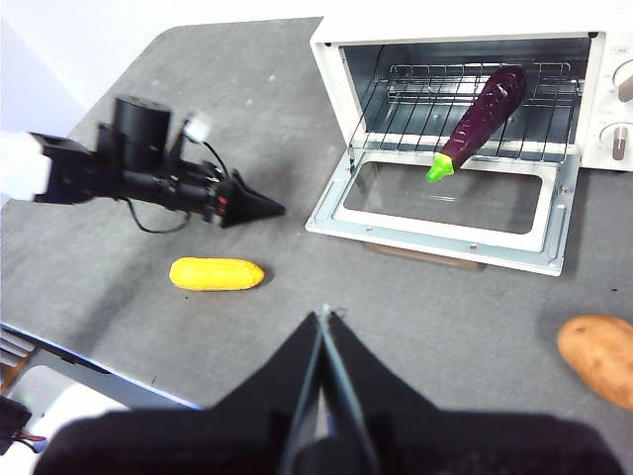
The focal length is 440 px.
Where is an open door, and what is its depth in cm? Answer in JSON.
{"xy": [445, 208], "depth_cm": 56.7}
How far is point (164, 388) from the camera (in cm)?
53.9
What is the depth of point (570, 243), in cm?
49.1
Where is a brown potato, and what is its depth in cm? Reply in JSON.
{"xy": [600, 357], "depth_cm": 37.1}
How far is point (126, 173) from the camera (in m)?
0.504
